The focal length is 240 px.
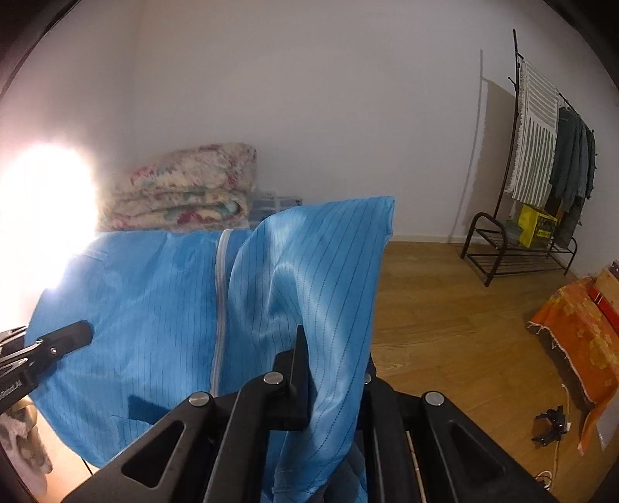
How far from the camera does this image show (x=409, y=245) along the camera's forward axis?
157.4 cm

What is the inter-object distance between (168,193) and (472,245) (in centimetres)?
204.9

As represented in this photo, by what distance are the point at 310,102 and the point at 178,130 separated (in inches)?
30.63

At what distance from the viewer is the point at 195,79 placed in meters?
0.913

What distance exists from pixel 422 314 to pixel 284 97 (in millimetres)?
1339

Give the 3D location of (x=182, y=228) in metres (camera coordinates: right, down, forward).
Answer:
(-0.512, -0.136, 0.856)

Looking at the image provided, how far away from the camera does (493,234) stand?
137.5cm

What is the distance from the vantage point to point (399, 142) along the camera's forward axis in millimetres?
1284

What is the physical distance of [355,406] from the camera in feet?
0.214

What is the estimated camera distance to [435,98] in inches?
43.19

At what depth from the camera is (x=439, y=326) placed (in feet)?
3.149

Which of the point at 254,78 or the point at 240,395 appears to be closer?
the point at 240,395

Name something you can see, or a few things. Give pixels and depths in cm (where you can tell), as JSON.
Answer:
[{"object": "black metal clothes rack", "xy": [500, 252], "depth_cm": 116.2}, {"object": "striped towel", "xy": [535, 130]}]

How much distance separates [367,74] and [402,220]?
40.62 inches

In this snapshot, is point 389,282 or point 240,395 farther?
point 389,282

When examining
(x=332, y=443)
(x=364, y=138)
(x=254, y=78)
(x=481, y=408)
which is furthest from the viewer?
(x=364, y=138)

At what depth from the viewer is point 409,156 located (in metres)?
1.344

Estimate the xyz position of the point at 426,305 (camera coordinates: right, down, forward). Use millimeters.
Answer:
(586, 215, 1075)
